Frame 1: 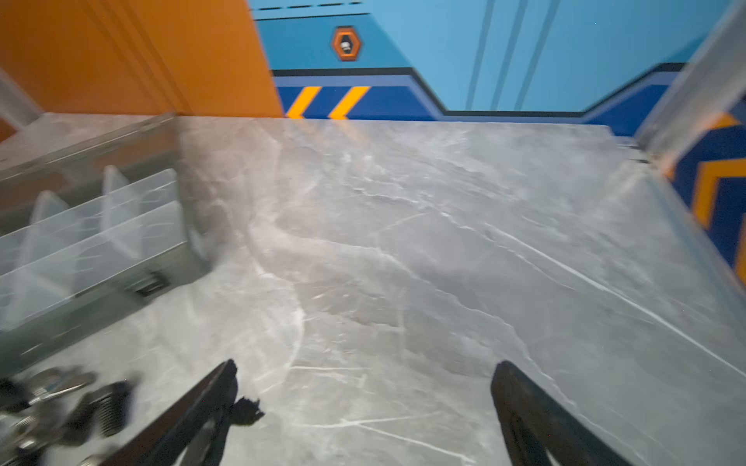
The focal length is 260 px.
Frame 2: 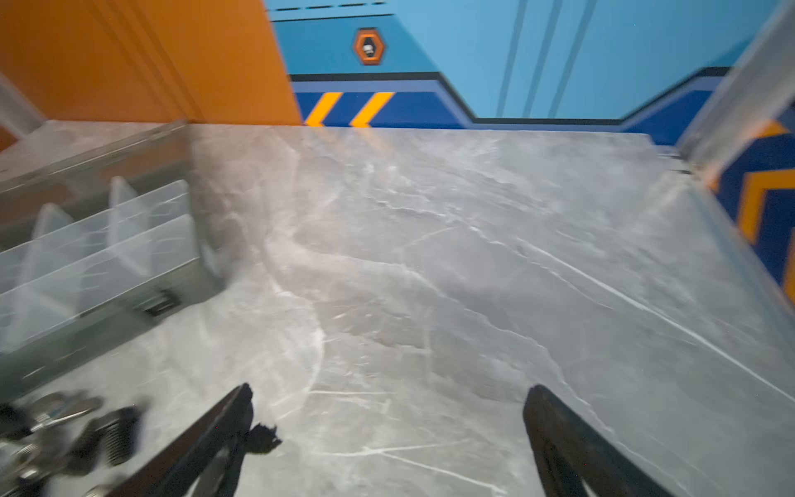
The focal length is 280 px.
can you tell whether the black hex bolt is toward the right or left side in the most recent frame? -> left
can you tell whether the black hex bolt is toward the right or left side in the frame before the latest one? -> left
